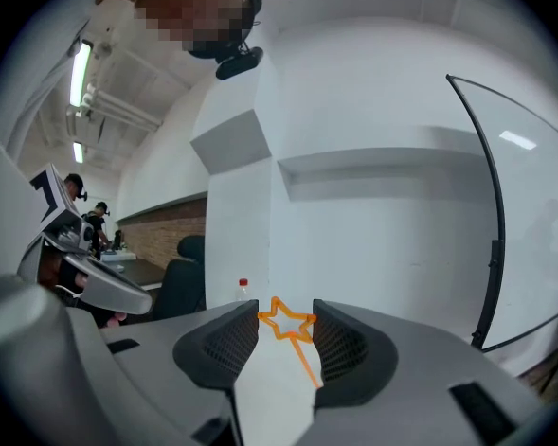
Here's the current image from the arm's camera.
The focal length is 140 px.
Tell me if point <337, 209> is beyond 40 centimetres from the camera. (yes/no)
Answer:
Yes
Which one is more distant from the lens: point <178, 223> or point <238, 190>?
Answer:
Point <178, 223>
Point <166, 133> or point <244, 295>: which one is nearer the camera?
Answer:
Point <244, 295>
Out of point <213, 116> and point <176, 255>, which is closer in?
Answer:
Point <213, 116>
